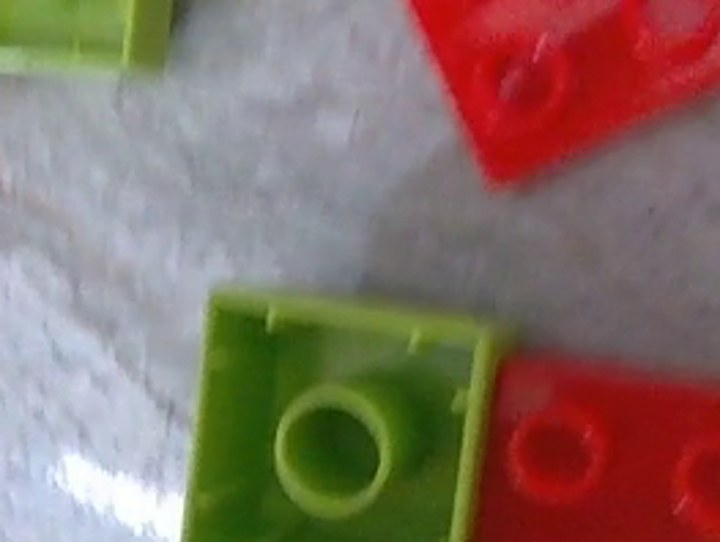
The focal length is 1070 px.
What distance separates point (354, 244) from the camera? No need to be exact.
Its depth is about 5 in.
What distance separates point (58, 190) from the camera? No need to be exact.
Close to 6 in.
Say the depth of point (368, 302). No need to be exact.
I'd estimate 5 in.
Measure how far point (58, 190) and point (368, 302) are from each other. No need to be exact.
Around 2 in, point to point.
the depth at point (138, 488)? No need to be exact.
Its depth is about 6 in.
Compute the norm of the vector from point (417, 499) to point (464, 343). No need to be exact.
I'd say 1 in.
Find the real distance, not the image one, between point (354, 244) and point (138, 488). No need to be exact.
About 2 in.
